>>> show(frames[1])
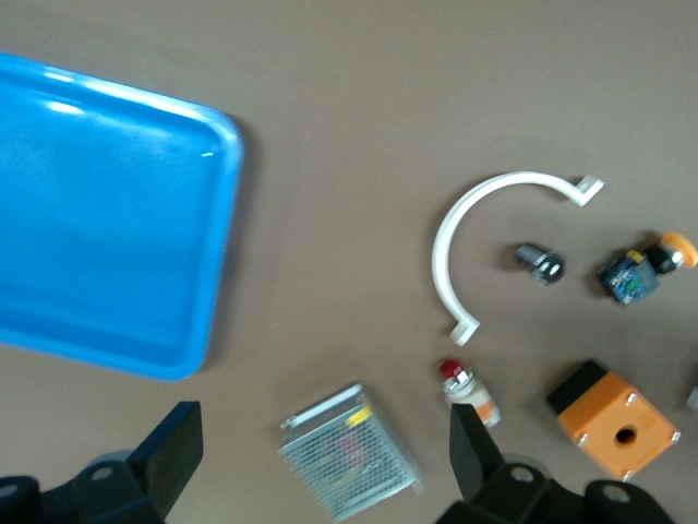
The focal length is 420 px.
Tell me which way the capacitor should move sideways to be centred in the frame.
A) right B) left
B
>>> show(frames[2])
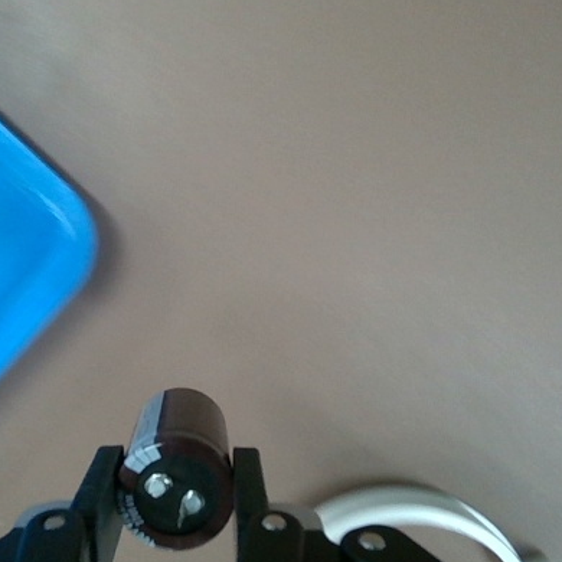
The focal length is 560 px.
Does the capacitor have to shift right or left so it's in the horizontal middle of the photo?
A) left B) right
B
